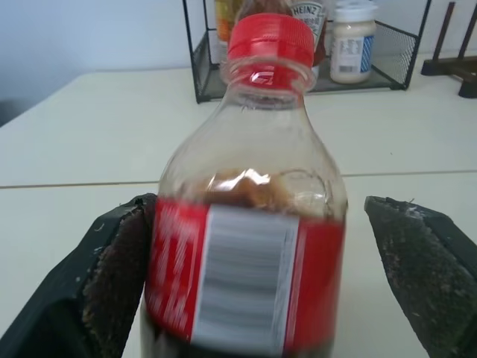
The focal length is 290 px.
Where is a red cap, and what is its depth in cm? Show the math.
Position in the image: (264, 35)
Opposite edges: (231, 35), (313, 42)
Size in the image = √((313 − 231)² + (42 − 35)²) = 82 px
Actual size ≈ 2.4 cm
Distance from the camera = focal length × actual size / size in the image = 290 × 2.4 / 82 = 8.5 cm
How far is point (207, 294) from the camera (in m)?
0.07
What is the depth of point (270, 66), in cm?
8.5
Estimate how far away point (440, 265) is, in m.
0.06
